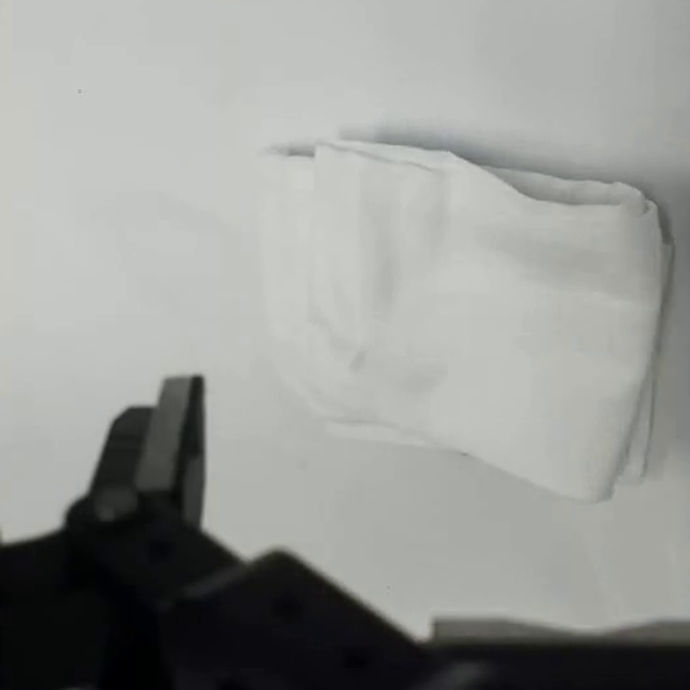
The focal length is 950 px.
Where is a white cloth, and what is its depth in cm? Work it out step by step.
Pixel: (464, 276)
Edges: (264, 280), (654, 351)
Size in the image = √((654 - 264)² + (351 - 280)²) = 396 px
Real size ≈ 19.0 cm
Distance from the camera = focal length × real size / size in the image = 950 × 19.0 / 396 = 45.6 cm
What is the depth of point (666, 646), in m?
0.096
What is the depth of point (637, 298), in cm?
39.0
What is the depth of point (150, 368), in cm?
58.4
